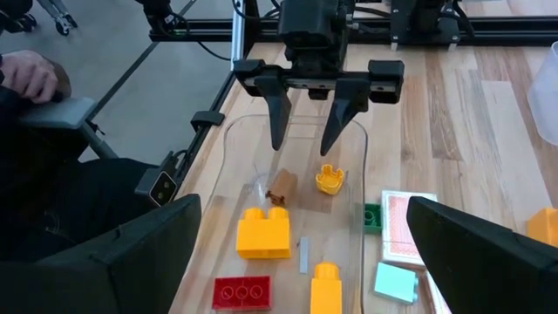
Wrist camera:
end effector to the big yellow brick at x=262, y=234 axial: 18.8 cm
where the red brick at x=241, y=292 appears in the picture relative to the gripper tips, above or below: below
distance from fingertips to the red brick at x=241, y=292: 24.3 cm
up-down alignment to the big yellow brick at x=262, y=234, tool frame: down by 14.6 cm
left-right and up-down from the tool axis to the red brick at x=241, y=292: left by 5.1 cm, then down by 19.0 cm
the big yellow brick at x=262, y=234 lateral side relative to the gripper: left
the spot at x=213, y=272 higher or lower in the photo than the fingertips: lower
